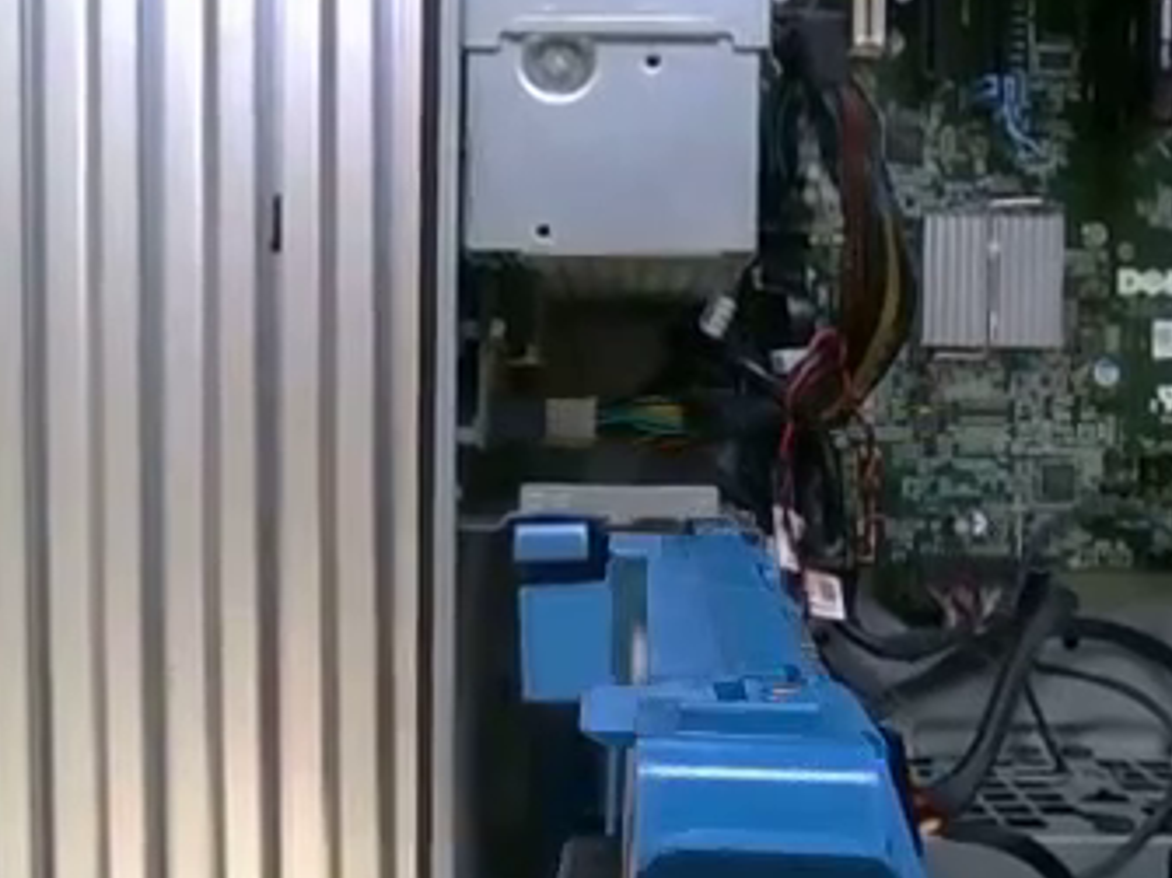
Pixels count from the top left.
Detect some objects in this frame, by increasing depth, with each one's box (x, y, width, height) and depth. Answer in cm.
black cable: [763, 73, 38, 147]; 41.6 cm
black cable: [833, 602, 140, 63]; 43.3 cm
black cable: [868, 623, 140, 94]; 44.5 cm

